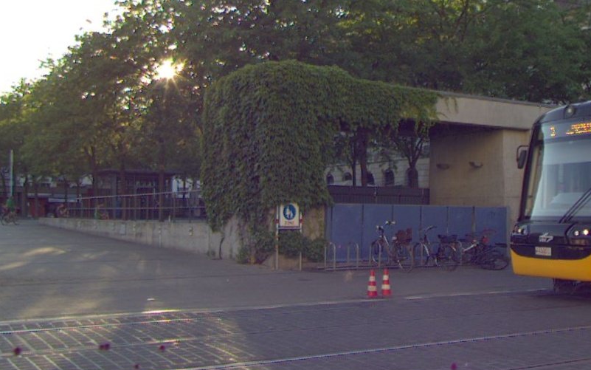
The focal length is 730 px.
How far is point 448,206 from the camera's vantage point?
837 inches

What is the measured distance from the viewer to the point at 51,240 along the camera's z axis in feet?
84.4

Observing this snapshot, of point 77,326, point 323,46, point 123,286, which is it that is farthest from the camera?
point 323,46

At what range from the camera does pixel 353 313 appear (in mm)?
10202

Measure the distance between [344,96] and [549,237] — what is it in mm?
7859

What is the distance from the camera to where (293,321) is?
947 cm

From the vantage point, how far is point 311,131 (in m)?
18.7

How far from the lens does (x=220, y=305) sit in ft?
36.7

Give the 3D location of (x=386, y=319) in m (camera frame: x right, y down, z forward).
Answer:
(1.24, 1.75, 9.81)

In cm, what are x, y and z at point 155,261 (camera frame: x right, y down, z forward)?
(-350, 183, 1816)

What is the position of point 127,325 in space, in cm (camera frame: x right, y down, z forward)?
(-212, 170, 912)

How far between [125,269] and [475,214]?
10.8m

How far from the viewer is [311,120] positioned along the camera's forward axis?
742 inches

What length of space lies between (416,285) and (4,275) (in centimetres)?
835

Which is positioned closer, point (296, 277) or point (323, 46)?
point (296, 277)

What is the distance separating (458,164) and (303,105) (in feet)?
25.4

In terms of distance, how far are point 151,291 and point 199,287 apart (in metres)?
0.97

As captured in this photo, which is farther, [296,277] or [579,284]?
[296,277]

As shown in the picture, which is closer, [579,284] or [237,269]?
[579,284]

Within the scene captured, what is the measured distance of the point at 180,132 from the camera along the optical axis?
28.1 m

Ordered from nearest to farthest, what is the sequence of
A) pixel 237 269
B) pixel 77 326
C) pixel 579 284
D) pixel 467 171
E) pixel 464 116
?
pixel 77 326
pixel 579 284
pixel 237 269
pixel 464 116
pixel 467 171

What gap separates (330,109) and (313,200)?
2.31m

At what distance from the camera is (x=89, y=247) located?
74.6 ft
